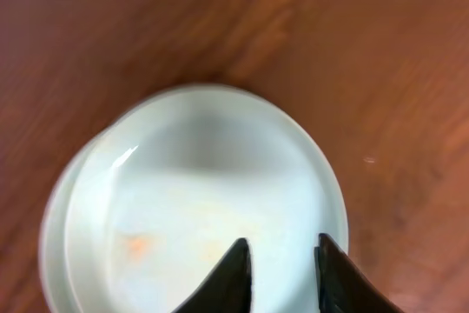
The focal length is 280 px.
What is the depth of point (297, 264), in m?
0.22
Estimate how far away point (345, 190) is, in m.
0.23
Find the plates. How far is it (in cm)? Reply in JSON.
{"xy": [200, 174], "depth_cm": 22.3}
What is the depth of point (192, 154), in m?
0.23
